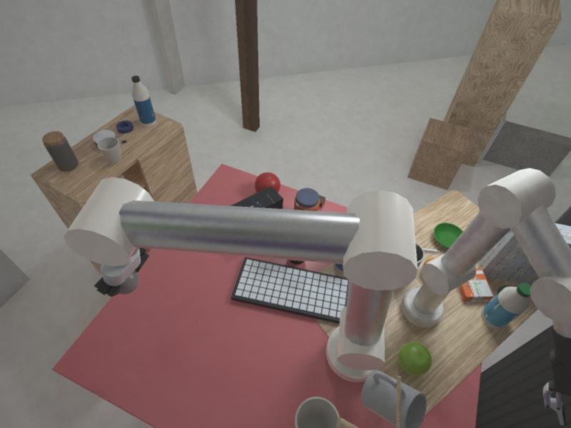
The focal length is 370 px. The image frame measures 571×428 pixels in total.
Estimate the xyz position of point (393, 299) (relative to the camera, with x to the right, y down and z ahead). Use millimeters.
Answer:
(289, 228, 983)

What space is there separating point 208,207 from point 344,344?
1.388 ft

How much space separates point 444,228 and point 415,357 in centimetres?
45.6

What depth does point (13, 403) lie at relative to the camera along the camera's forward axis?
4.911 feet

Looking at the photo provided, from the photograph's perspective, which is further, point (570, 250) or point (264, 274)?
point (264, 274)

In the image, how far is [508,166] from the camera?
8.234ft

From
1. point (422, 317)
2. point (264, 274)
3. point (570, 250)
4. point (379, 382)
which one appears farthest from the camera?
point (264, 274)

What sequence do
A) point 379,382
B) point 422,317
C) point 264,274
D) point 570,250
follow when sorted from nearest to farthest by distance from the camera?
point 570,250, point 379,382, point 422,317, point 264,274

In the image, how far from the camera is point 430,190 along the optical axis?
7.708ft

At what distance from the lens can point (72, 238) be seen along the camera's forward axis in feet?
1.81

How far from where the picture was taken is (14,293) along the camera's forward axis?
1791 millimetres

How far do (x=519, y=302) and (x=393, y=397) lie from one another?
0.43 meters

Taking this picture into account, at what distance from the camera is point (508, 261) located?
96.9 cm

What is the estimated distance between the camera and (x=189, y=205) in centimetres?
56.3

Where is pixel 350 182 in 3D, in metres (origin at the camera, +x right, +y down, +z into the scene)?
(0.419, -0.199, 2.364)

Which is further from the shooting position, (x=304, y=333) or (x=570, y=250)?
(x=304, y=333)

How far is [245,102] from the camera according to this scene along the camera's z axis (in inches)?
97.99

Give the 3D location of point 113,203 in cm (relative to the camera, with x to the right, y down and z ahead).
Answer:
(-26.2, -1.6, 56.2)

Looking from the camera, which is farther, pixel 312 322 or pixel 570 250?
pixel 312 322

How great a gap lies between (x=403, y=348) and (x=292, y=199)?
0.56m

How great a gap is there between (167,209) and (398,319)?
67.1 cm

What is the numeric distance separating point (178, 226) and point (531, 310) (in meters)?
0.95

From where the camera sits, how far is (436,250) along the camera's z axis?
1079 millimetres
